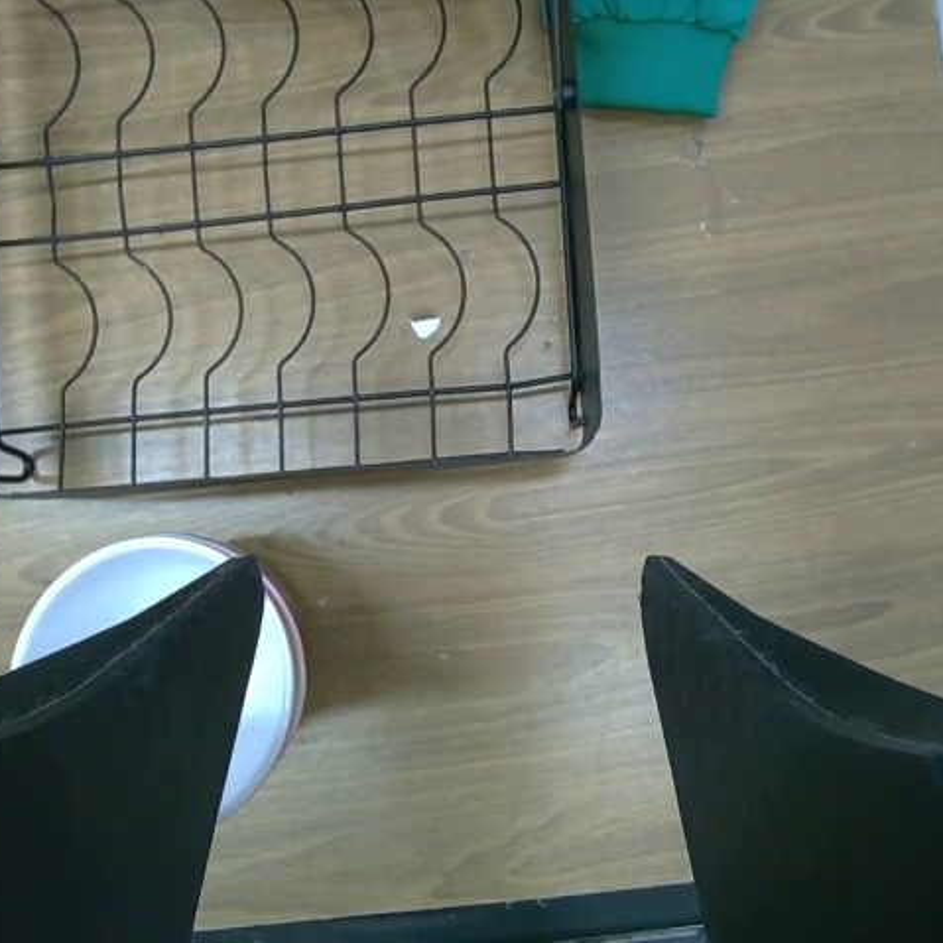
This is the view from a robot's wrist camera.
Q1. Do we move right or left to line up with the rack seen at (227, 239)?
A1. Confirmed: left.

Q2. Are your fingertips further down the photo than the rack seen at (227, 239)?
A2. Yes.

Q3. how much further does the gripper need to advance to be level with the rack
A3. That'd be 25.7 centimeters.

